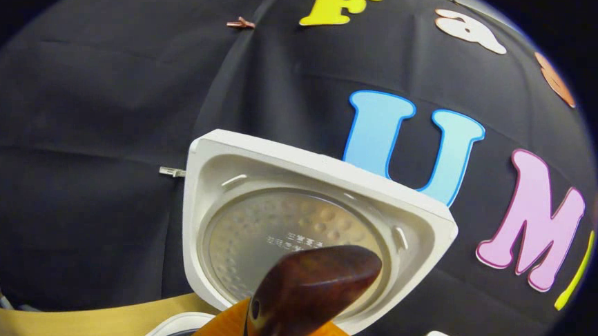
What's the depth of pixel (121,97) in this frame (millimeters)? ~566 mm.
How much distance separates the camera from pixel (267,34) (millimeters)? ~536 mm.
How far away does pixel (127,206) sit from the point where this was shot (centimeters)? ~65.1 cm.
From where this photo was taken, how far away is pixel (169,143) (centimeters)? ~64.6 cm.
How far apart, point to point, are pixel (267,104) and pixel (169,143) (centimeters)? ~37.0 cm.
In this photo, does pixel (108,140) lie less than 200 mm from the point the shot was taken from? No.
